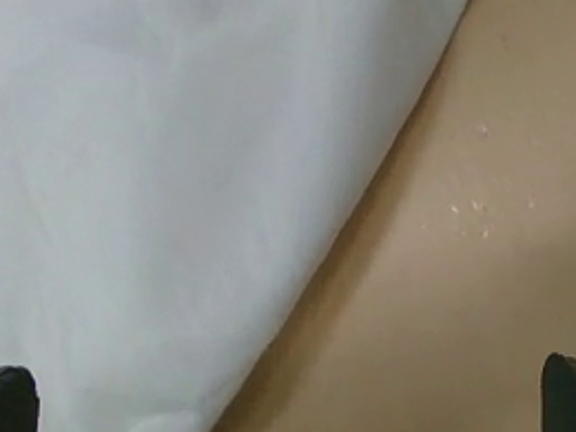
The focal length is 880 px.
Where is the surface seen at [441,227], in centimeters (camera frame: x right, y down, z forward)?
(4.6, 0.4, 26.3)

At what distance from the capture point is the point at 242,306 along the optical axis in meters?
0.288

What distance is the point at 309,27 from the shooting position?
0.918ft

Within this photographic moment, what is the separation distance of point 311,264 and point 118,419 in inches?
3.78

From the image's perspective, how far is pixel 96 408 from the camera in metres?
0.319

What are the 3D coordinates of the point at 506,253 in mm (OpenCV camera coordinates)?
(64, 11, 253)

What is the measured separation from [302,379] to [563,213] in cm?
10.2

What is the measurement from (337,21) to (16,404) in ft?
0.568

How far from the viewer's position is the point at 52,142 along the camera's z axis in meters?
0.337

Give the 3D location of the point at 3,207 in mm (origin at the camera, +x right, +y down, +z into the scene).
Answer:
(-113, -3, 351)

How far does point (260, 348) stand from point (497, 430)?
0.081 metres

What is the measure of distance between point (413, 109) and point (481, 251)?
4.7 cm

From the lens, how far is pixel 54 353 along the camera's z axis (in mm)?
332

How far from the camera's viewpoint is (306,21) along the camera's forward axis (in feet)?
0.919

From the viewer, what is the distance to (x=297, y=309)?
11.39 inches

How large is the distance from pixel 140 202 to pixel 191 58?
2.14 inches

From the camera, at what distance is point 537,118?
0.248 meters

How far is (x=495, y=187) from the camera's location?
254mm
